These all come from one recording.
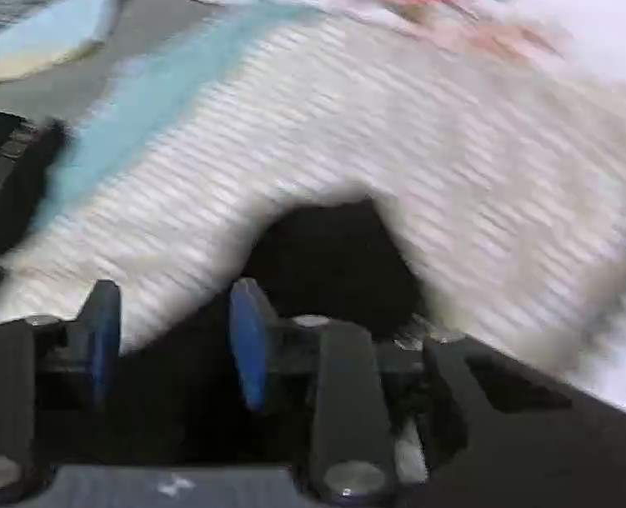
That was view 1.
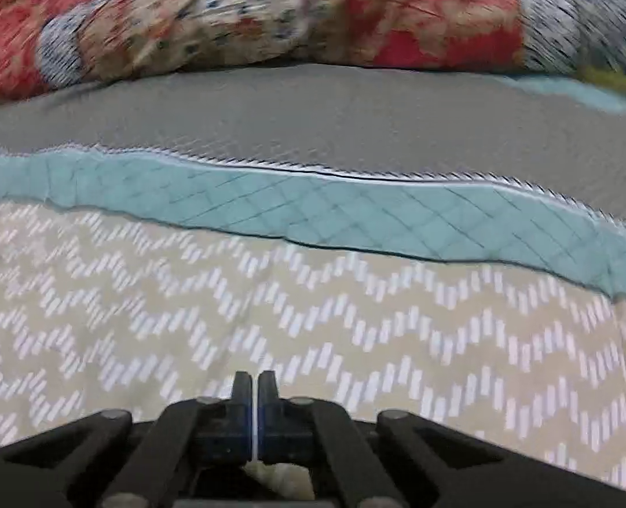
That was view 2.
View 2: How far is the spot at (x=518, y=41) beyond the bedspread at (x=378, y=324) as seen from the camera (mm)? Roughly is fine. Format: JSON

{"answer_mm": 223}

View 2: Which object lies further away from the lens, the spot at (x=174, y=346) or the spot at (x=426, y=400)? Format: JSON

{"answer": "spot at (x=174, y=346)"}

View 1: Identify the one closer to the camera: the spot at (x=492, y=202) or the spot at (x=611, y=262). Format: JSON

{"answer": "spot at (x=611, y=262)"}

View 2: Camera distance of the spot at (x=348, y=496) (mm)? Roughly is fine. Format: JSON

{"answer_mm": 58}

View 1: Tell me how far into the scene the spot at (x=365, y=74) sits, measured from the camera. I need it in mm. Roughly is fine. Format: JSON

{"answer_mm": 338}

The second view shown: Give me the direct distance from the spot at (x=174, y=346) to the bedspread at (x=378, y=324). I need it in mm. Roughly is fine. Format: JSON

{"answer_mm": 101}

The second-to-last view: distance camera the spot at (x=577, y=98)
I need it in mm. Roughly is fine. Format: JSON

{"answer_mm": 275}

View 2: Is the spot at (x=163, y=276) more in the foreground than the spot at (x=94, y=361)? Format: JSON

{"answer": false}

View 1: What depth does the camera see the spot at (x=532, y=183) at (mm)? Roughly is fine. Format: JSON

{"answer_mm": 255}

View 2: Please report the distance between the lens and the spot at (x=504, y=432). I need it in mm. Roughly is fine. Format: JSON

{"answer_mm": 153}

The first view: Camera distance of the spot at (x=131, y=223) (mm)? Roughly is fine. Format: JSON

{"answer_mm": 318}

